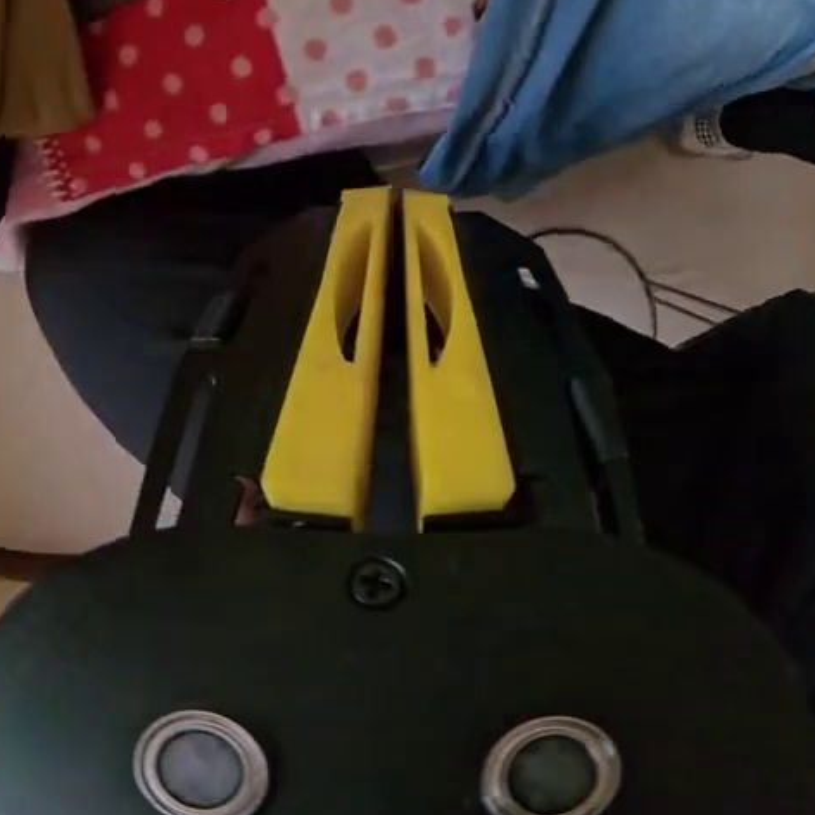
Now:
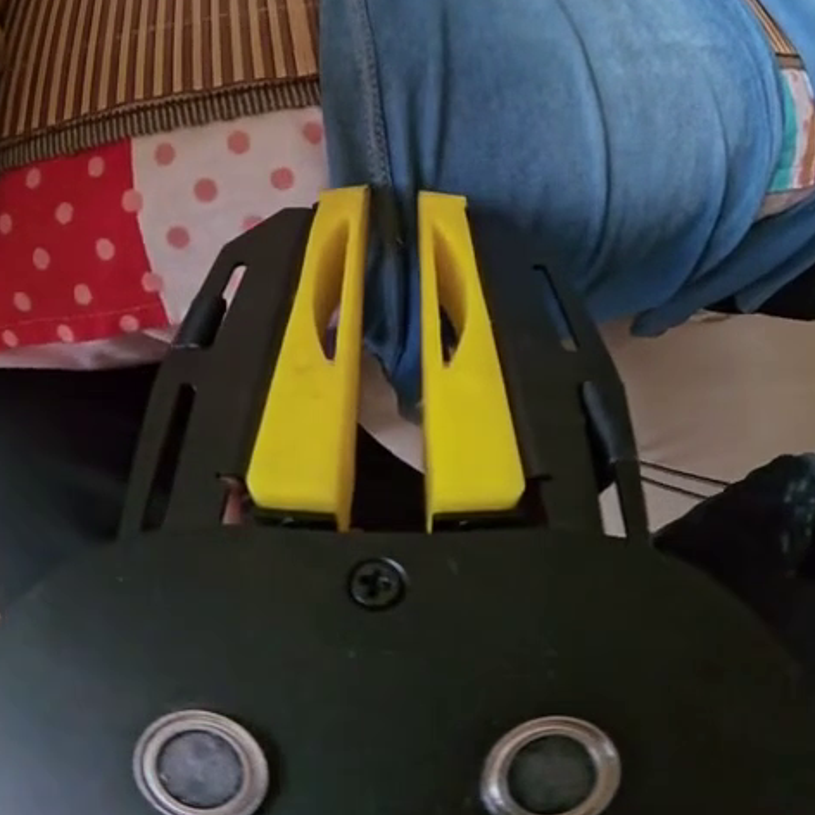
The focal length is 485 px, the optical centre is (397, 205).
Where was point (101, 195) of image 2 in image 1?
[232, 15]
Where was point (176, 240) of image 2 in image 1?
[314, 52]
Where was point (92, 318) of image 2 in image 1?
[227, 135]
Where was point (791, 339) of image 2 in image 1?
[809, 183]
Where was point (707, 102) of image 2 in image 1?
out of view
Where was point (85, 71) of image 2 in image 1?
out of view
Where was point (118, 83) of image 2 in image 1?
out of view
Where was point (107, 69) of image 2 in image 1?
out of view
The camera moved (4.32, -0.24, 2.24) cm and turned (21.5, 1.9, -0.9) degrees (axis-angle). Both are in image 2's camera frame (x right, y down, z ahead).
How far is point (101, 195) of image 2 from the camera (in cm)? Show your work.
Same point in image 1: (232, 15)
Lens distortion: too large to triangulate
Estimated depth ≈ 16.5 cm
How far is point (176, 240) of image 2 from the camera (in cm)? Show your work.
Same point in image 1: (314, 52)
Lens distortion: too large to triangulate
Estimated depth ≈ 17.0 cm
